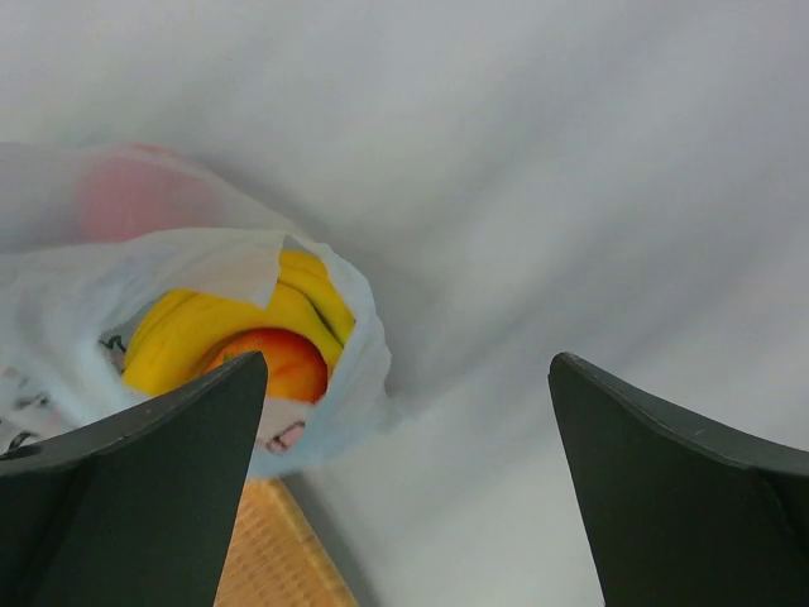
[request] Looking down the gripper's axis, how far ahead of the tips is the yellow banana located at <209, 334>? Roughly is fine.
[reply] 7 cm
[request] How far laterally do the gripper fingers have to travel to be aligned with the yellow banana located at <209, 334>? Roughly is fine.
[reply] left: 10 cm
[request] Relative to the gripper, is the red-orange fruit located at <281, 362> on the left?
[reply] yes
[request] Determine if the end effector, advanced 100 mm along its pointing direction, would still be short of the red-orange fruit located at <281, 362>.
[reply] no
